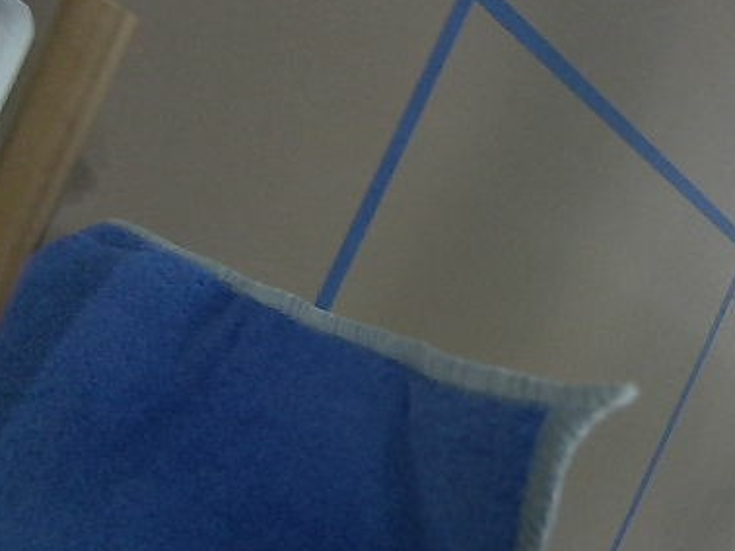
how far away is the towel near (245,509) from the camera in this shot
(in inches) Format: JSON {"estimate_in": 7.7}
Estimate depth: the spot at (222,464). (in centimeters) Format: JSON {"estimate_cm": 20.6}
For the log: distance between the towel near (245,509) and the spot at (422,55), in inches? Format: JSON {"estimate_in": 10.0}
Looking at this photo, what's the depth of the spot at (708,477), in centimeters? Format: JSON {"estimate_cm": 77.8}
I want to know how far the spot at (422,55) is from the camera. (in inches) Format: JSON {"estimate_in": 15.7}
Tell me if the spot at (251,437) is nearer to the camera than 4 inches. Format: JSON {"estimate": false}
